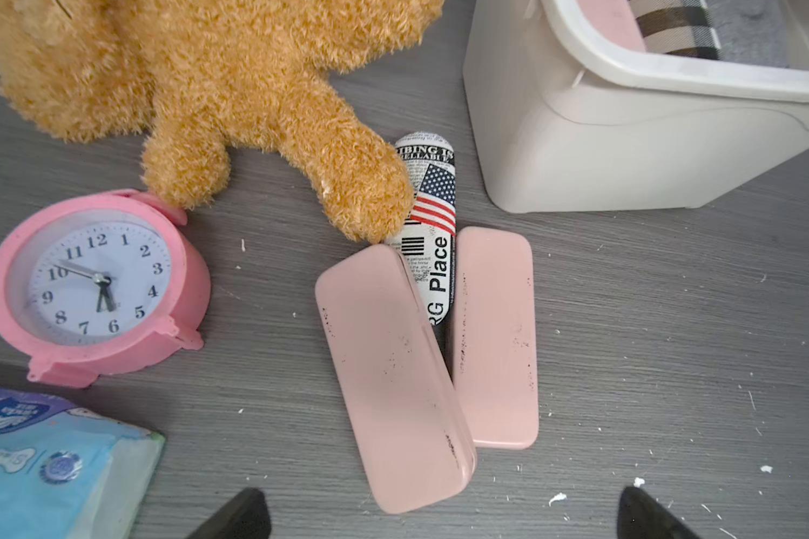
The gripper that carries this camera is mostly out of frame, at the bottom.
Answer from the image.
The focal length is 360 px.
Looking at this frame, how far are the fingertips from the pink alarm clock at (95, 286) in inches?
approx. 9.8 inches
Estimate the gripper-frame move that brings the fingertips to the newspaper-print case at (435, 218). (Unit: inches)
0.1 inches right, 0.6 inches up, 8.8 inches forward
does the gripper need to shift left to line up with the blue tissue packet at (5, 487)
(yes/no)
yes
how far forward along the gripper's pointing direction is the blue tissue packet at (5, 487) relative to the finger tips
(Unit: inches)
approx. 2.0 inches
